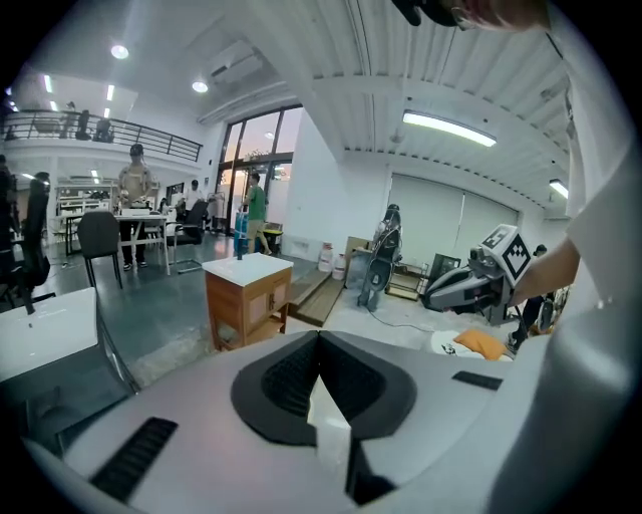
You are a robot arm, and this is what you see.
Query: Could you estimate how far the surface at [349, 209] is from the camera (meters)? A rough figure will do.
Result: 3.26m
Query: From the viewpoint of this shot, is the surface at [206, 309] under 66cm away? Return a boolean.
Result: false
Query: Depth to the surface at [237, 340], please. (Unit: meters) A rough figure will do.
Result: 1.08m
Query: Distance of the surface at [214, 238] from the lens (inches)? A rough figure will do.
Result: 162in
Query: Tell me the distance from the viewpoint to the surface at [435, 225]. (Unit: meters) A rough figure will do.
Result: 2.74m
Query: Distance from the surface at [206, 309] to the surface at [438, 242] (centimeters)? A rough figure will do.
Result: 406cm
